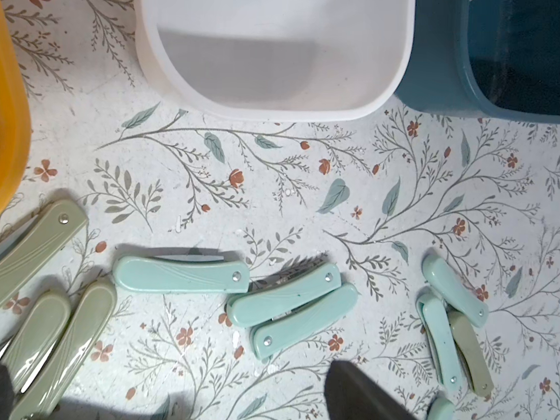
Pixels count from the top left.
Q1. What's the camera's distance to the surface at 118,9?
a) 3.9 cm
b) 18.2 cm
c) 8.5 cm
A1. b) 18.2 cm

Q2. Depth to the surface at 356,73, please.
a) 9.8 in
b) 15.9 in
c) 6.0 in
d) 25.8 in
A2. a) 9.8 in

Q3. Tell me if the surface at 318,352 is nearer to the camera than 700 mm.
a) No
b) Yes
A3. b) Yes

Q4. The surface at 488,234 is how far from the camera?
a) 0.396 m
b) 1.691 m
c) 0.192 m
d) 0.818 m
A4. a) 0.396 m

